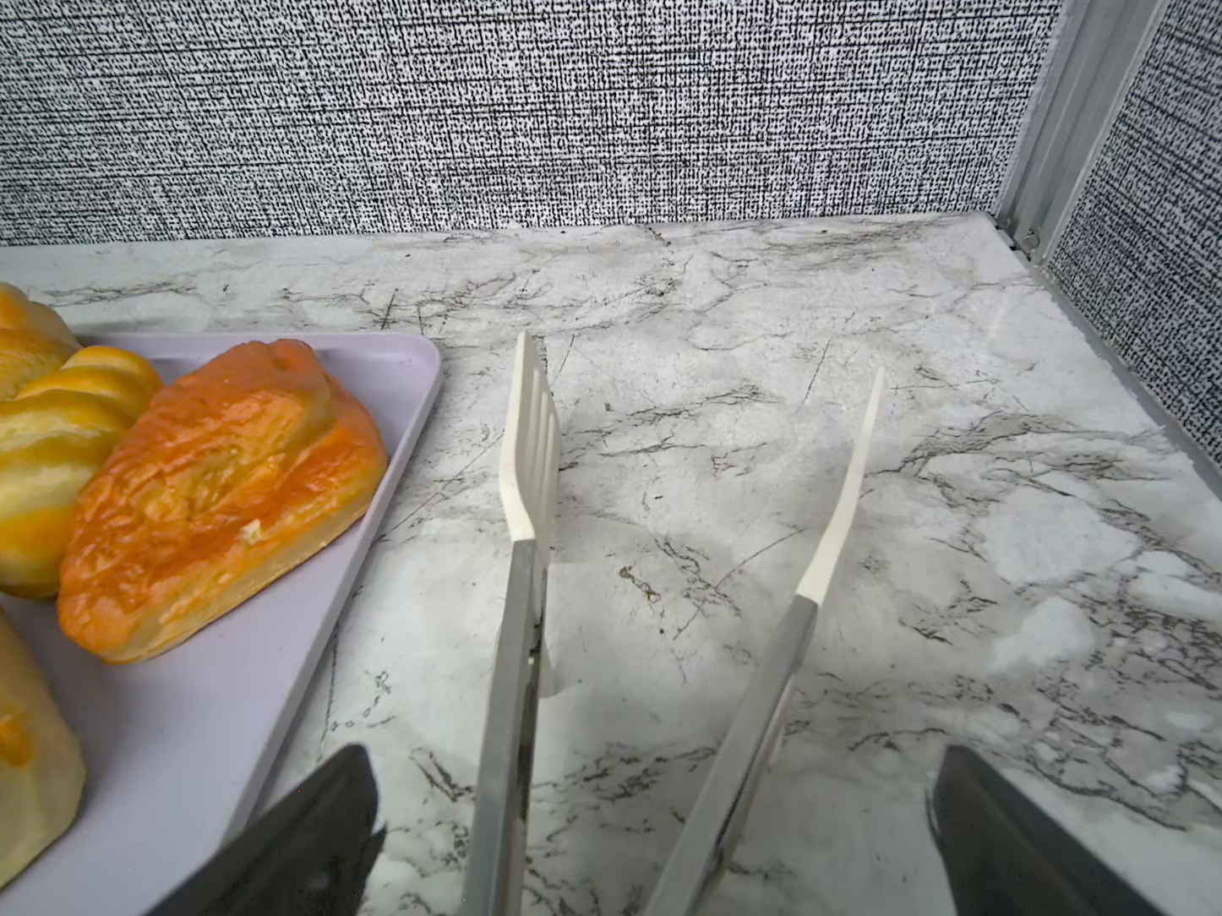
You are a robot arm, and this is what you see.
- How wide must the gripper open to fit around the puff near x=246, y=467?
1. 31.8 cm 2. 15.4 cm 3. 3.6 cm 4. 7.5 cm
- 4
